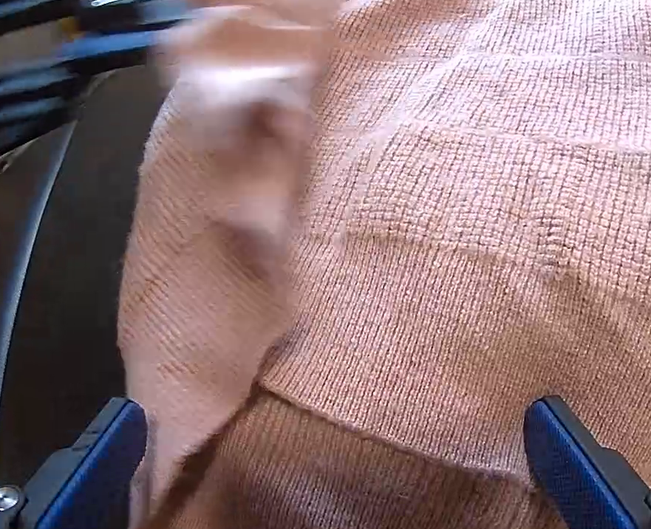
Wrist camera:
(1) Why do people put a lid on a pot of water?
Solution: A lid traps heat so that the water boils faster.
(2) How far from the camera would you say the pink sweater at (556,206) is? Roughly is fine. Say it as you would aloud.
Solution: Four inches.
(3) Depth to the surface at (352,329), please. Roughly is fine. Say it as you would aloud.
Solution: Five inches.
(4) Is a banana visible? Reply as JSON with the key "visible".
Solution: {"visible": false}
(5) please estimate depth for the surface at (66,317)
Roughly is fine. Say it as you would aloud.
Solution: Nine inches.
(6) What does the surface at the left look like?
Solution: It looks like a dark, smooth surface with a lighter edge.
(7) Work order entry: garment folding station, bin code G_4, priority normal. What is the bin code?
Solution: The bin code is G_4.
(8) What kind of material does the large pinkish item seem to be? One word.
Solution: Knit
